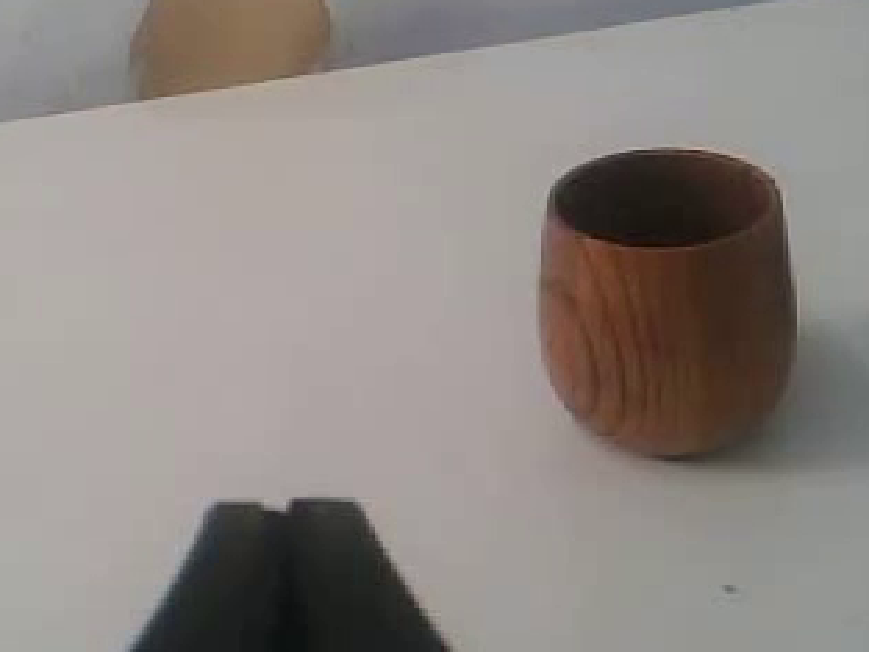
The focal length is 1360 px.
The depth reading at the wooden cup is 378 millimeters.
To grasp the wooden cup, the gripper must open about 72 millimeters.
